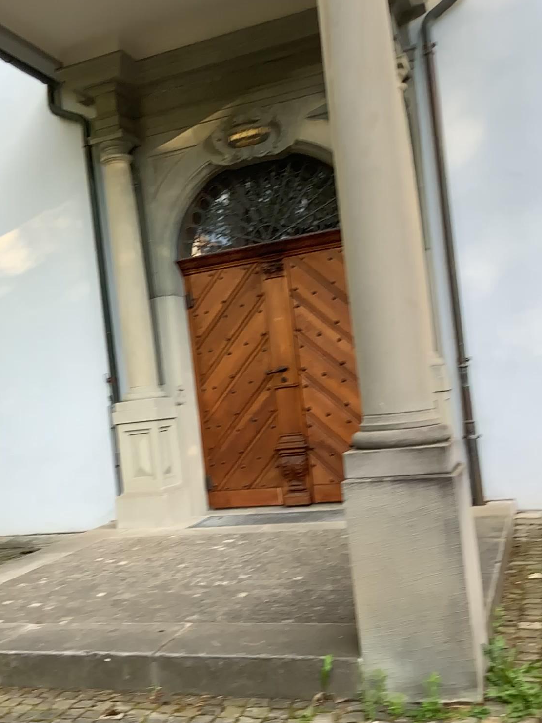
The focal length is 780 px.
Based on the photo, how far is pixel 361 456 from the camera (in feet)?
9.67

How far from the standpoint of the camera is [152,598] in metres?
4.04

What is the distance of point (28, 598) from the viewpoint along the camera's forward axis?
4282mm

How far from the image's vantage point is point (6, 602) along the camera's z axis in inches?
167

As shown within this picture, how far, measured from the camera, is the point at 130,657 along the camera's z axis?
3285 millimetres

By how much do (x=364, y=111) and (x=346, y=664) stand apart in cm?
213

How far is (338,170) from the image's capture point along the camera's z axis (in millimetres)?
3079

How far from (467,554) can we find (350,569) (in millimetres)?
461

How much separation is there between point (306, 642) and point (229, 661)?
32cm

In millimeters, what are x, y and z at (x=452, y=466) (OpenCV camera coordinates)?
(667, 388, 2883)

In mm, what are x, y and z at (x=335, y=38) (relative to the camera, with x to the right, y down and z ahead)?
(248, -1246, 3055)

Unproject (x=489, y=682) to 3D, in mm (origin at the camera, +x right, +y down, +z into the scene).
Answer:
(801, 1181, 2862)

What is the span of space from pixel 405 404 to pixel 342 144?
1.03 m

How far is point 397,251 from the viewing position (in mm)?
2993

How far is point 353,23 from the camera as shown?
3026 millimetres

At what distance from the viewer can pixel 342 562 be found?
4.41m
